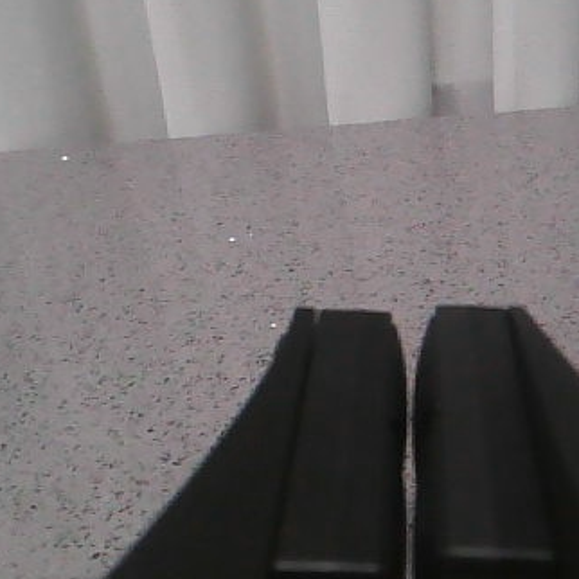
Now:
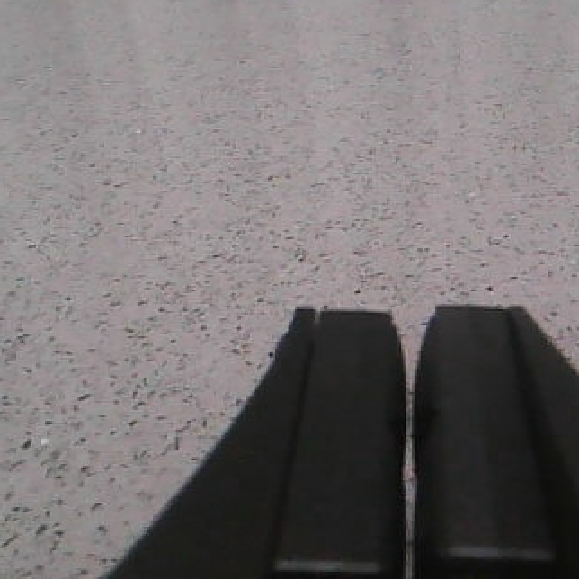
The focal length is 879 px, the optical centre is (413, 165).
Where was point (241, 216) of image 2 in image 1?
hidden
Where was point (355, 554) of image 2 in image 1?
on the gripper
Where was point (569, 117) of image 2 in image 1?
out of view
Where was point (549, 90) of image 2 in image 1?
out of view
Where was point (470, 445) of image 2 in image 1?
on the gripper
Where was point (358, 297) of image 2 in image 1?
out of view
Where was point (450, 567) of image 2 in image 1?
on the gripper
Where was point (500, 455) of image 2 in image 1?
on the gripper
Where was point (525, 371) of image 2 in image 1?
on the gripper
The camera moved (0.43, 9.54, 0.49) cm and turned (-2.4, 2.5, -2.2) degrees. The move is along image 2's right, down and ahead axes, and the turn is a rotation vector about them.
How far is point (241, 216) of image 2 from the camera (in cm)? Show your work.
In image 1: hidden, so can't triangulate
Depth by eye ~ 32.5 cm
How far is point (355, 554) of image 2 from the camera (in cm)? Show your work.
In image 1: it moves with the camera, so can't triangulate
Depth by eye ~ 7.2 cm
